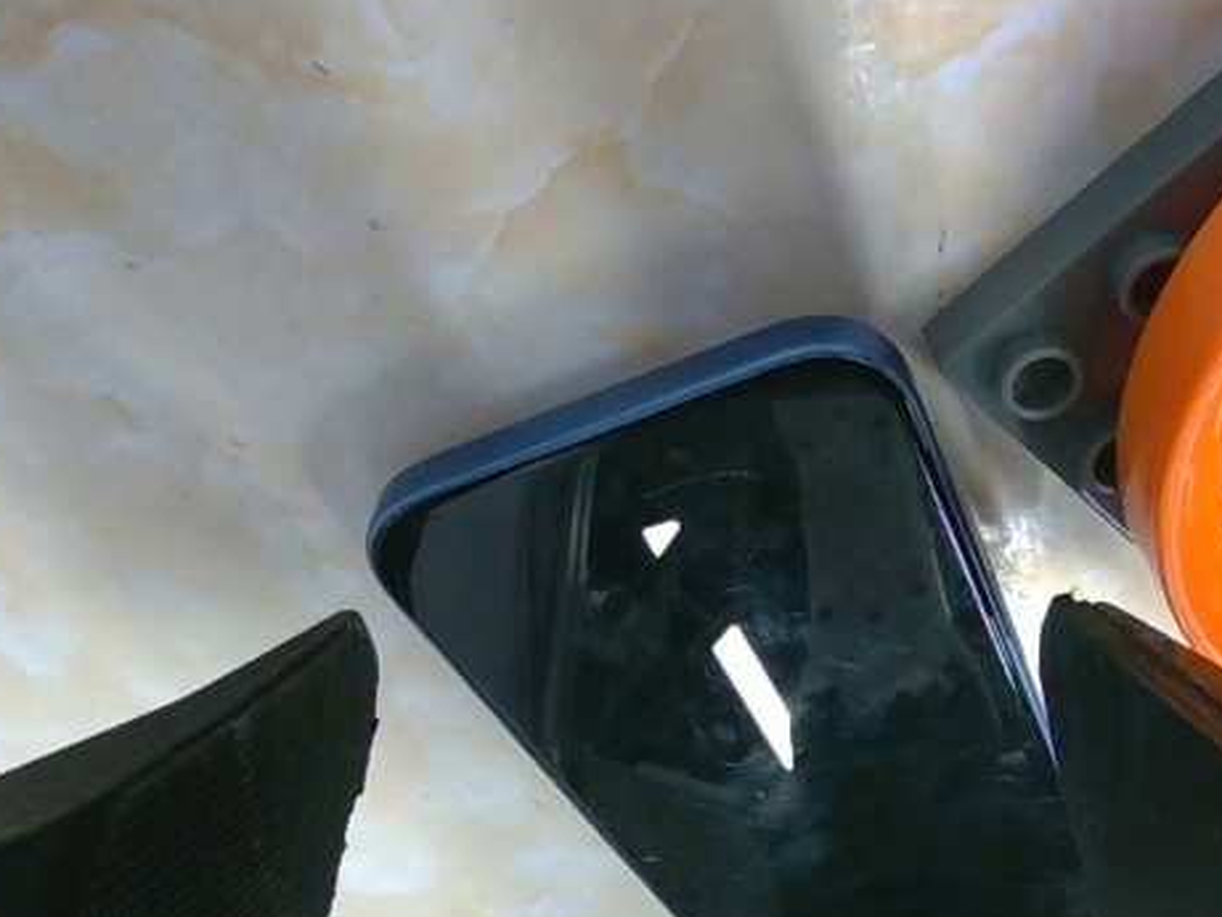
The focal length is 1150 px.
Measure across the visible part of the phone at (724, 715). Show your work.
True size ≈ 7.2 cm
Opposite edges: (557, 781), (1001, 608)
Size in pixels = sqrt((1001 - 557)^2 + (781 - 608)^2) = 477 px
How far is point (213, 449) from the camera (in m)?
0.14
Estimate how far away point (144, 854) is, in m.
0.09
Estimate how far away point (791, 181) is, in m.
0.13
